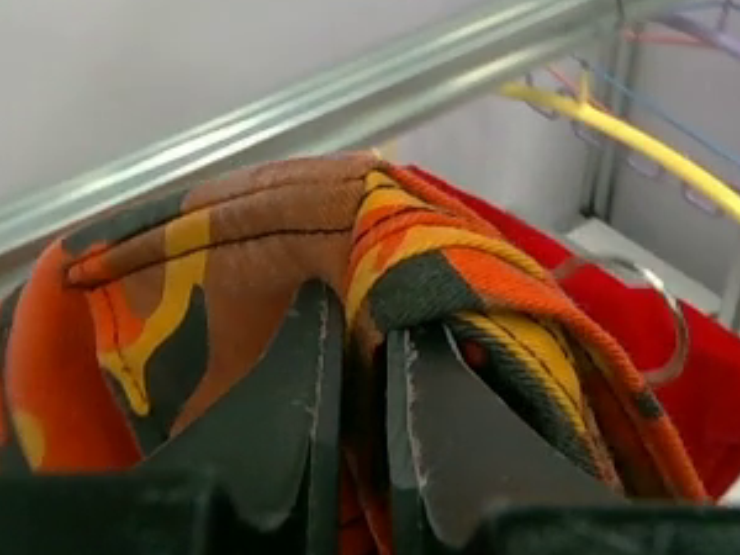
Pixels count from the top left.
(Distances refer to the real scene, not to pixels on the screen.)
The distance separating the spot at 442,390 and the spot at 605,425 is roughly 1.6 inches.
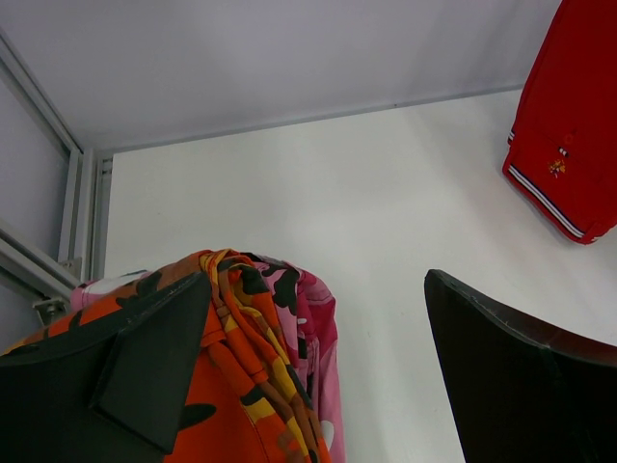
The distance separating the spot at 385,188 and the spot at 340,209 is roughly 3.5 inches.
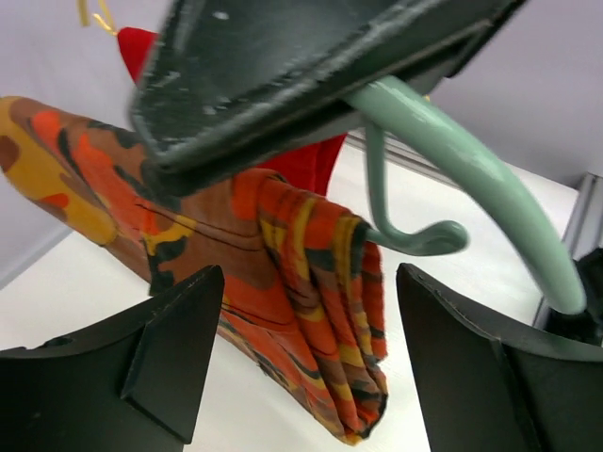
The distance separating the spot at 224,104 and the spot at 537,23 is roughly 26.8 inches.
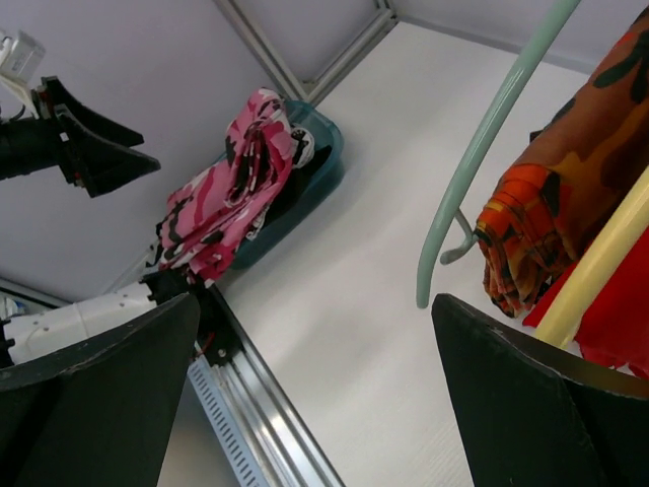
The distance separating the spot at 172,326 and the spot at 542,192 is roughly 9.9 inches.
